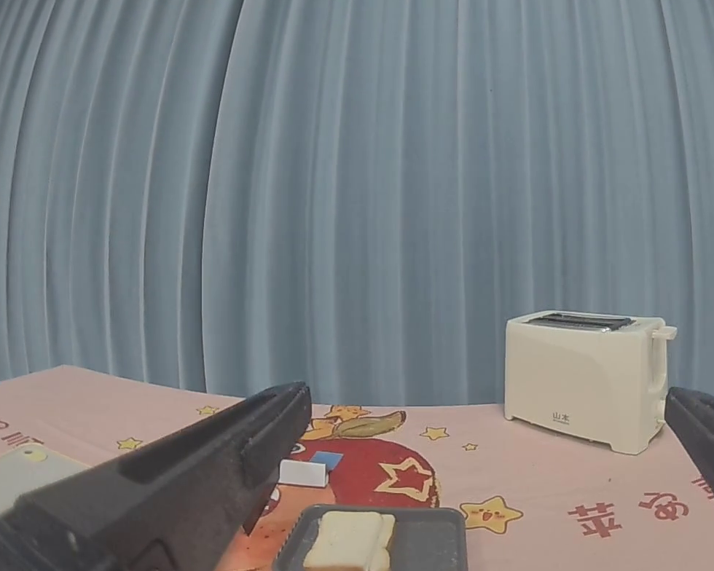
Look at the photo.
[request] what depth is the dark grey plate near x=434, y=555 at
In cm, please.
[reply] Its depth is about 30.1 cm.
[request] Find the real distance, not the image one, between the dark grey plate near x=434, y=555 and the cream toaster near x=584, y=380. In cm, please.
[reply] Around 28.7 cm.
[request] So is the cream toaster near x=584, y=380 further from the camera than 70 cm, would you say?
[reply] no
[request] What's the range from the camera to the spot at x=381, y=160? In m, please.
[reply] It's roughly 1.128 m from the lens.
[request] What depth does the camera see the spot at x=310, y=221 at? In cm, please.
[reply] Maybe 120.0 cm.
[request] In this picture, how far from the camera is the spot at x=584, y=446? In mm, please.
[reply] 433 mm or so.
